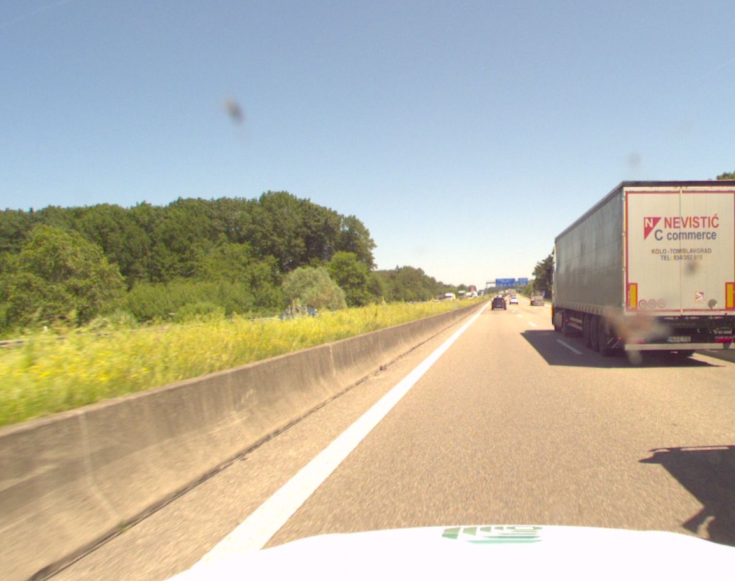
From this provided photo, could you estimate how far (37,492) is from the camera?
4141 mm

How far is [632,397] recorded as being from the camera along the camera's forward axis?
358 inches

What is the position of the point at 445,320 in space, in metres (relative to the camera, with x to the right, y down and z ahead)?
(4.50, 1.69, 33.82)

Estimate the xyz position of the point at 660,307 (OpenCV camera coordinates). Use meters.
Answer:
(5.75, 0.34, 11.24)

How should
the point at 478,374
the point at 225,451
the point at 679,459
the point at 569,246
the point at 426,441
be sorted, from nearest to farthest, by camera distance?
the point at 679,459
the point at 225,451
the point at 426,441
the point at 478,374
the point at 569,246

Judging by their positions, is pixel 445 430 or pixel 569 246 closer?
pixel 445 430

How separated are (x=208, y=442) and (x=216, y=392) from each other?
570 mm

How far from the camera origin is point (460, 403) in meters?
9.29

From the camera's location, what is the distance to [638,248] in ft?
37.3

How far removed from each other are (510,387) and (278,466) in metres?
5.65

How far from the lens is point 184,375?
6.48 m

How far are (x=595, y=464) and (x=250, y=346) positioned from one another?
16.1ft

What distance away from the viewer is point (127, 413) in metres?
5.06

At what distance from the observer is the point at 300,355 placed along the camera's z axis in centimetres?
923

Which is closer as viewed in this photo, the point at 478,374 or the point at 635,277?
the point at 635,277

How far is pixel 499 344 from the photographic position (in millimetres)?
21271

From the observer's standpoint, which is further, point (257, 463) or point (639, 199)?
point (639, 199)

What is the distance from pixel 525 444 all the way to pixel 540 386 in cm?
456

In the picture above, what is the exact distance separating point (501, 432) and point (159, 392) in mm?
3683

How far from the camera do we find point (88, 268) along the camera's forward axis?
7647 cm

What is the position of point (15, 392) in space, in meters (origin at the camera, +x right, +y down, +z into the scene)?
(-2.42, 0.72, 4.96)

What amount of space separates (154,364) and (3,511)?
3094 mm

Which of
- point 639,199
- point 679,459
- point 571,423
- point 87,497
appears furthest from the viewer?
point 639,199
